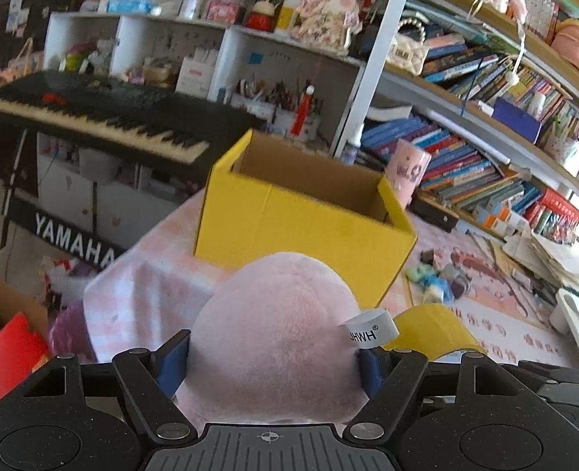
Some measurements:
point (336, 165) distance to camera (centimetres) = 52.8
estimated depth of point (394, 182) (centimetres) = 72.7
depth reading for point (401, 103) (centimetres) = 90.4
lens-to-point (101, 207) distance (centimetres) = 113.2
